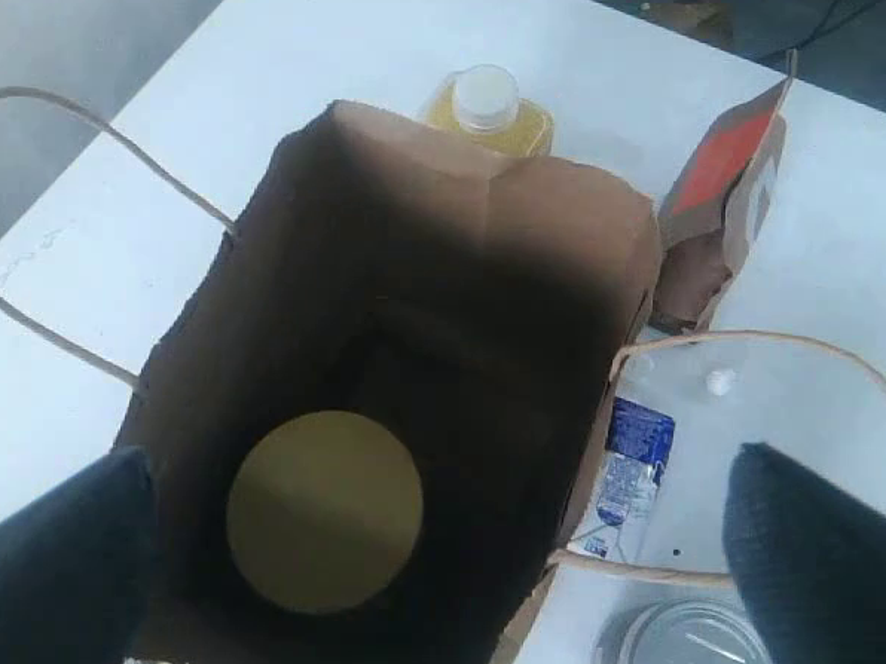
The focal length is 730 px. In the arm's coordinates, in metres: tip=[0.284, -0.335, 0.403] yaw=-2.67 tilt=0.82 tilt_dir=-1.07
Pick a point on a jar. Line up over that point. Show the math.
Jar: at (326, 511)
Where the gripper would land: (458, 627)
Gap right in the picture ~ -0.060 m
Gap up in the picture ~ 0.041 m
Picture right, in the arm's axes = (cos(yaw), sin(yaw)) = (cos(-2.67), sin(-2.67)) = (-0.891, -0.454)
Picture up, in the arm's axes = (-sin(yaw), cos(yaw)) = (0.454, -0.891)
Move = gap right * picture right + gap up * picture up = -0.060 * (-0.891, -0.454) + 0.041 * (0.454, -0.891) = (0.072, -0.009) m
Target = tip + move = (0.284, -0.335) + (0.072, -0.009) = (0.356, -0.344) m
Distance to move = sqrt(0.072**2 + (-0.009)**2) = 0.073 m
Lined up already (within 0.02 m)? 0.073 >= 0.02, so no
